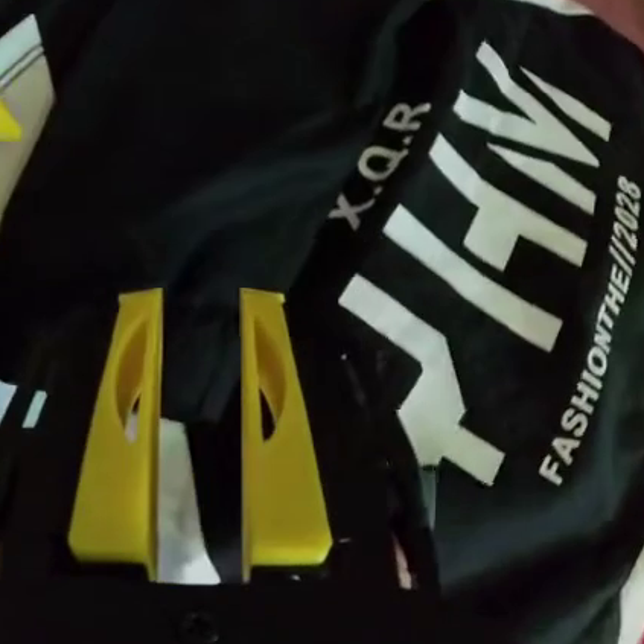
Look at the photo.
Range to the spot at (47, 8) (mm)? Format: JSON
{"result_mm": 220}
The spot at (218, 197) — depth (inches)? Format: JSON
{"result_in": 8.0}
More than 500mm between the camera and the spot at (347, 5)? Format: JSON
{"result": false}
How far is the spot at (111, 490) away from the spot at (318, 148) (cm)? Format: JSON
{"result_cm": 20.6}
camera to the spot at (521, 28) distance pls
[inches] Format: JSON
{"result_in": 10.7}
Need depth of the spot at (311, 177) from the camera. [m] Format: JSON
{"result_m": 0.223}
